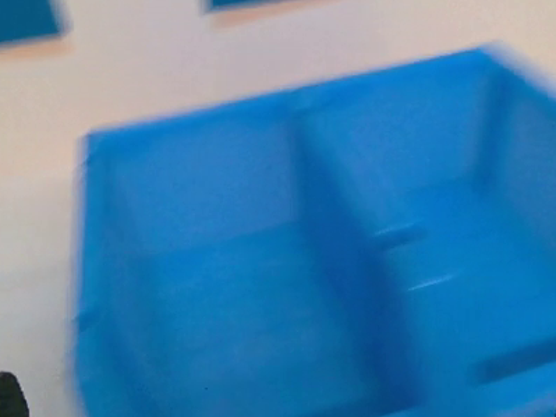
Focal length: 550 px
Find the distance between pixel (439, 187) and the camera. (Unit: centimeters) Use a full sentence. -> The distance between the lens and pixel (439, 187) is 45.8 cm.
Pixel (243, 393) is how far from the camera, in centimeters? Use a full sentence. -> In this image, the depth of pixel (243, 393) is roughly 32.7 cm.
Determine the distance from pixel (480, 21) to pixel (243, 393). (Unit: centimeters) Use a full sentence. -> Between pixel (480, 21) and pixel (243, 393), the distance is 43.1 cm.
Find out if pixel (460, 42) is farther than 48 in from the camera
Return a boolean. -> False
